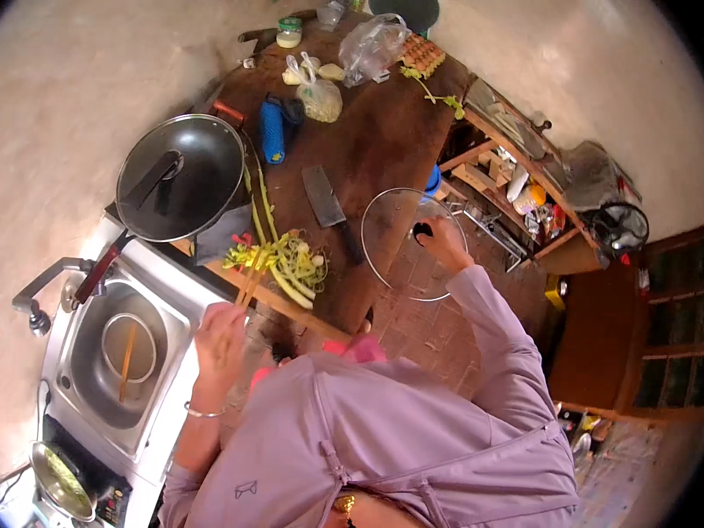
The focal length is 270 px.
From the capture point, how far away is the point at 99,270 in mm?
392

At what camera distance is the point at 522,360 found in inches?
10.84

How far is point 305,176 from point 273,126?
16.2cm

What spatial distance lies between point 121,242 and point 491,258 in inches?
78.26

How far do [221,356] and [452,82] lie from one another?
131.8cm

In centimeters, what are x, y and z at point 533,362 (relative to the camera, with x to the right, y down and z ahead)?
(23.2, 12.1, 27.0)

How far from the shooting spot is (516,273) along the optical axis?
1780 millimetres

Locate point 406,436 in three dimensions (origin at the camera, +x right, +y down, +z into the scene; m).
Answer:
(0.054, 0.164, 0.216)

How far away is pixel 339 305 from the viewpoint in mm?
634

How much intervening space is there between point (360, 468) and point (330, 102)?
80.6 cm

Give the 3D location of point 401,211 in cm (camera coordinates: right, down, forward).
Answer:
(13.5, -14.0, 71.5)

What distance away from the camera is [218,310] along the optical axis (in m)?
0.287

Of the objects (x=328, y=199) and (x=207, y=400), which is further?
(x=328, y=199)

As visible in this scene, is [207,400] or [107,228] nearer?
[207,400]

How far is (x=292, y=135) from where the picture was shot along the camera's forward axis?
682 millimetres

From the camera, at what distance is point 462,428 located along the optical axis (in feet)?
0.700

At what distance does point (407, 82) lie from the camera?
0.860 m

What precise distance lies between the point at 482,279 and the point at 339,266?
1.153 ft

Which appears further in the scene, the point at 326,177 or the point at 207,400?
the point at 326,177

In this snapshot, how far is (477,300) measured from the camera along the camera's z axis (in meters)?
0.382

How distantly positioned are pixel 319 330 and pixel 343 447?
40.2 cm
